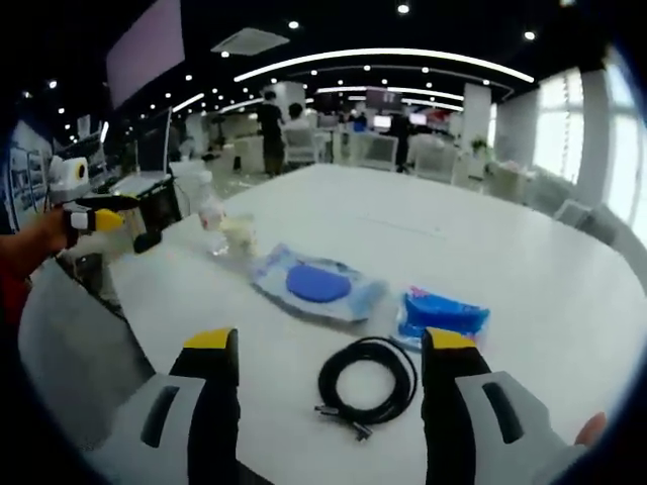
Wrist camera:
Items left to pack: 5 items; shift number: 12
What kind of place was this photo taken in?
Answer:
An open-plan office
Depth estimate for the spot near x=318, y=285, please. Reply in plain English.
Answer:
336 millimeters.
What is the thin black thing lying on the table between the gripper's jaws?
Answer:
It is a black cable.
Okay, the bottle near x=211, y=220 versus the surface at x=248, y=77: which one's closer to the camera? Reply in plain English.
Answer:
The bottle near x=211, y=220, by the look of it.
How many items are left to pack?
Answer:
There are 5 items left to pack.
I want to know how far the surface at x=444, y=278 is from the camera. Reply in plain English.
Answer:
355 millimeters or so.
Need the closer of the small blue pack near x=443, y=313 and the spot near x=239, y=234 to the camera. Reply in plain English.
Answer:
The small blue pack is closer to the camera.
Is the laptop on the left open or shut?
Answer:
Open
